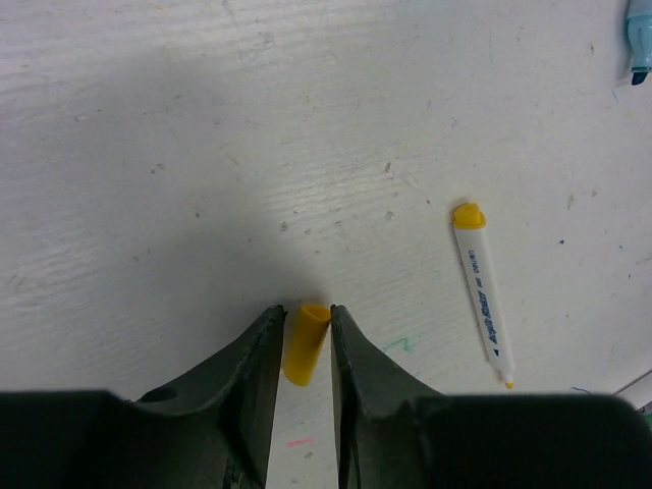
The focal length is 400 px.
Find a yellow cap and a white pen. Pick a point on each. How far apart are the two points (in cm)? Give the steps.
Yellow cap: at (313, 320), depth ≈ 14.8 cm
White pen: at (470, 223), depth ≈ 15.9 cm
Offset across the image ≈ 7.2 cm
Depth offset = 15.9 - 14.8 = 1.1 cm
Distance = √(offset across the image² + depth offset²) = √(7.2² + 1.1²) = 7.3 cm
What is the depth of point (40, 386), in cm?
13.0
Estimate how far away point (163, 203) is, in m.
0.124
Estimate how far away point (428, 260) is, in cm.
16.9
